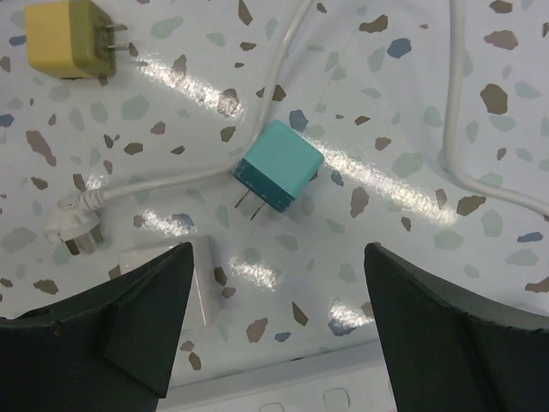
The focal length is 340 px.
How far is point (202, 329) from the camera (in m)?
0.24
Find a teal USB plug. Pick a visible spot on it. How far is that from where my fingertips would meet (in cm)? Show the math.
Where the fingertips would meet: at (278, 251), depth: about 14.9 cm
Teal USB plug: at (280, 162), depth: about 20.4 cm
Ahead = object depth - fingertip depth = 20.4 - 14.9 = 5.5 cm
Right of the fingertips: about 0.1 cm
Down from the fingertips: about -4.7 cm
Distance = sqrt(ahead^2 + right^2 + down^2) = sqrt(5.5^2 + 0.1^2 + (-4.7)^2) = 7.2 cm
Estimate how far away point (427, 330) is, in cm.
8.5
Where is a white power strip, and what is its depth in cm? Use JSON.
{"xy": [346, 379], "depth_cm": 20.8}
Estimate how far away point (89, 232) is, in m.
0.22
